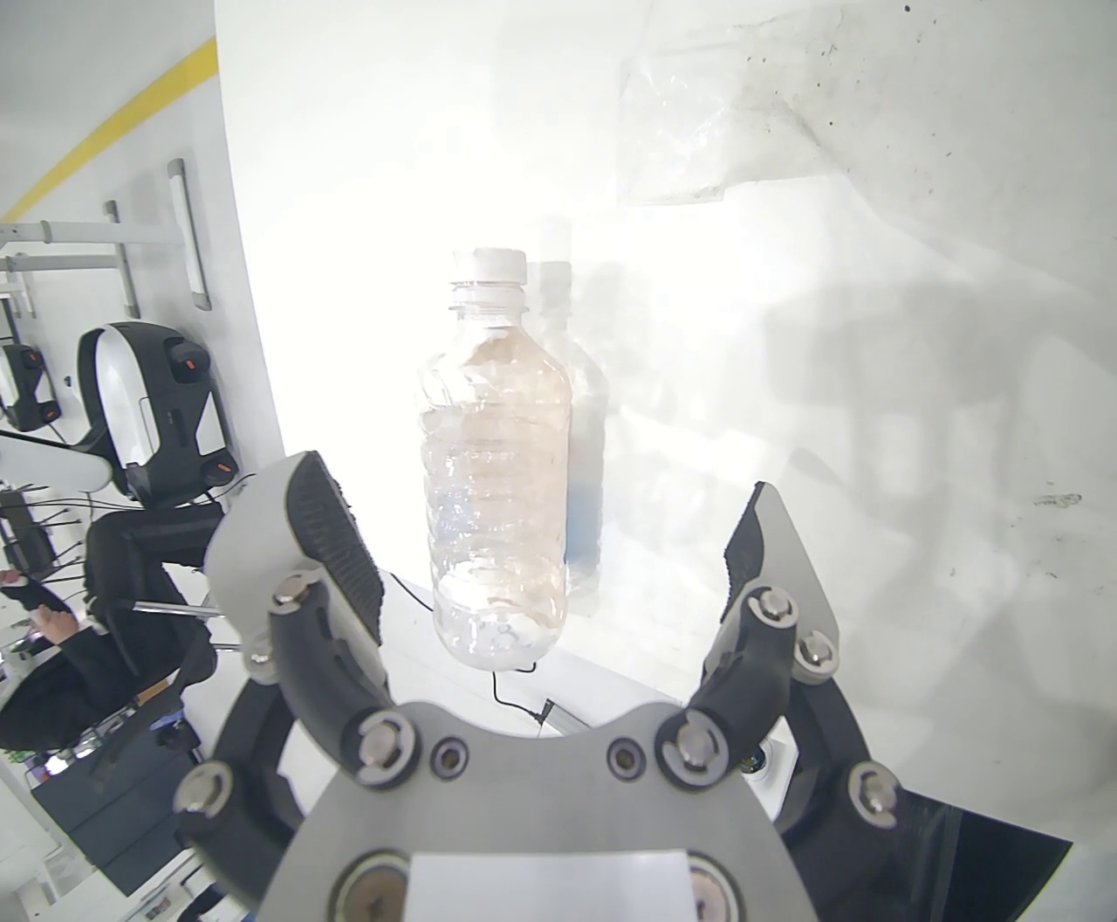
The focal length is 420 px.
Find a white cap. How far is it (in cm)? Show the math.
Location: (486, 264)
Edge pixels: (455, 265), (526, 267)
Apparent size = √((526 - 455)² + (267 - 265)²) = 71 px
True size ≈ 2.6 cm
Distance = focal length × true size / apparent size = 420 × 2.6 / 71 = 15.4 cm
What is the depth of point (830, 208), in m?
0.126
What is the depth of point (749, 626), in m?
0.079
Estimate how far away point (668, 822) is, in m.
0.055
